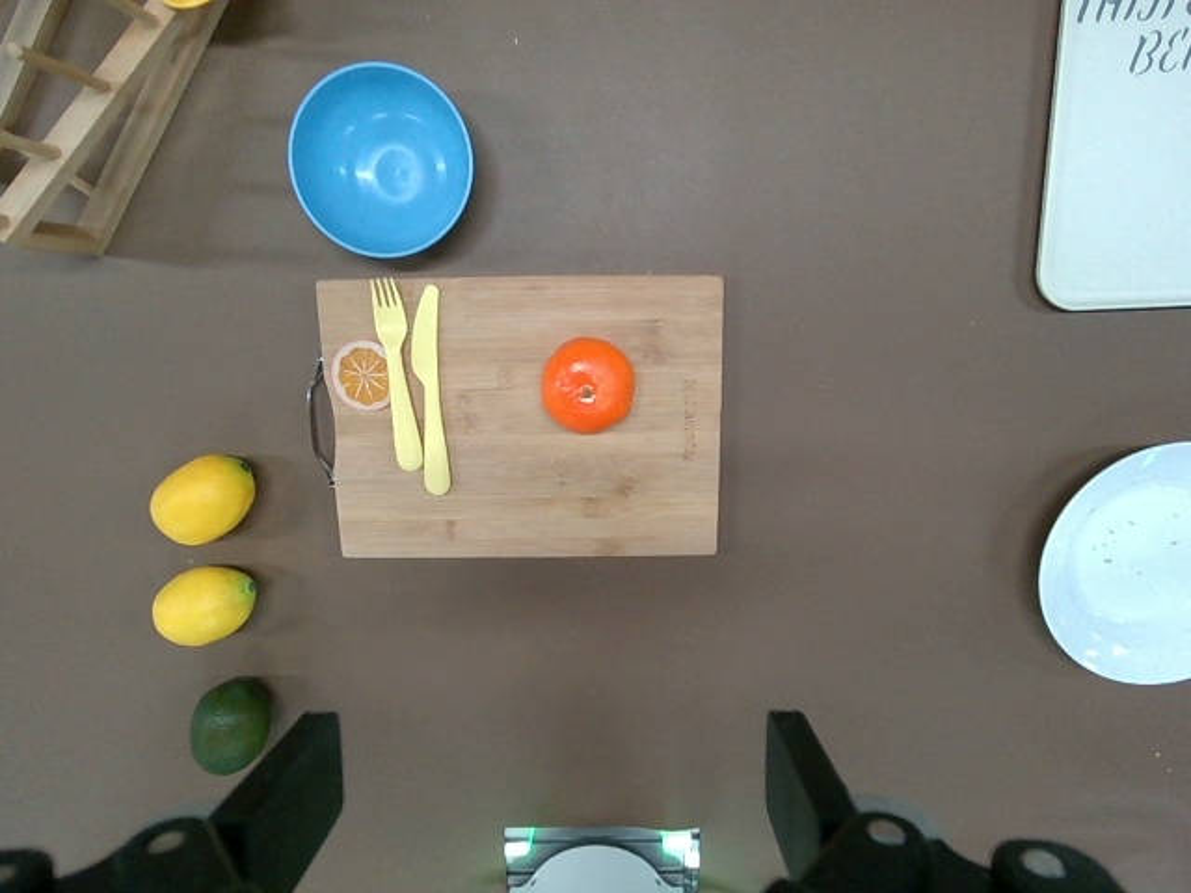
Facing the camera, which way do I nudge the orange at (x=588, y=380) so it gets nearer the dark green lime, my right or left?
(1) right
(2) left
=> 1
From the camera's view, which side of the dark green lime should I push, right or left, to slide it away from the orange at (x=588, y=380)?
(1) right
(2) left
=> 1
